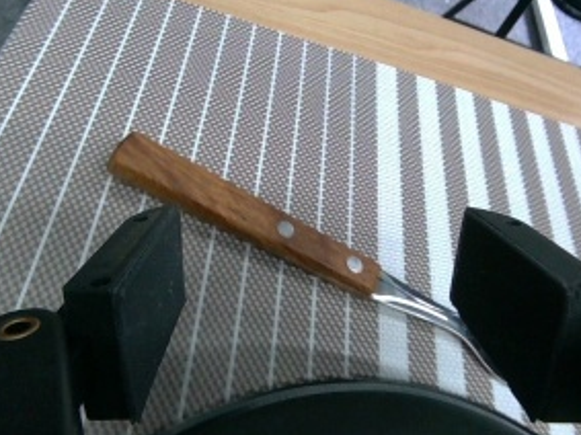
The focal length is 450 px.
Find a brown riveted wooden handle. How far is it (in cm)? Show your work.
Position in the image: (146, 165)
Opposite edges: (117, 150), (376, 279)
Size in the image = √((376 − 117)² + (279 − 150)²) = 289 px
True size ≈ 9.8 cm
Depth = focal length × true size / size in the image = 450 × 9.8 / 289 = 15.3 cm
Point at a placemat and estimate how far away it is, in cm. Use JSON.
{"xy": [364, 146], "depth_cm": 19.5}
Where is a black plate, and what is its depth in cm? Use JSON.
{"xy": [347, 423], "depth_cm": 11.2}
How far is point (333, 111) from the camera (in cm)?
19.9
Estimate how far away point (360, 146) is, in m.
0.194
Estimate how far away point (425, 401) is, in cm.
12.1
